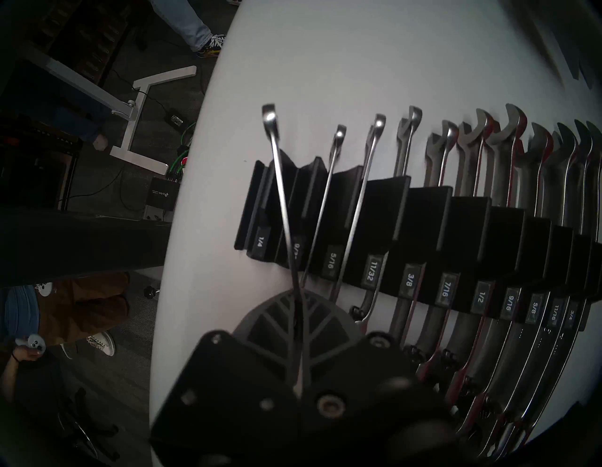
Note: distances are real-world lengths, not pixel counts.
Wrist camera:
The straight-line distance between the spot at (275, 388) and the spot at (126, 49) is 85.1 in.
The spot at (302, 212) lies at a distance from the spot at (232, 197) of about 2.1 in.
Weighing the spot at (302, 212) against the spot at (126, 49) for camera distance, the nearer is the spot at (302, 212).
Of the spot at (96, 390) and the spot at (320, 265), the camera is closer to the spot at (320, 265).
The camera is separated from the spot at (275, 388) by 2.2 in.
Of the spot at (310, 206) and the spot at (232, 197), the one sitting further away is the spot at (232, 197).
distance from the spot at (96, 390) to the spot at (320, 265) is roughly 81.7 in
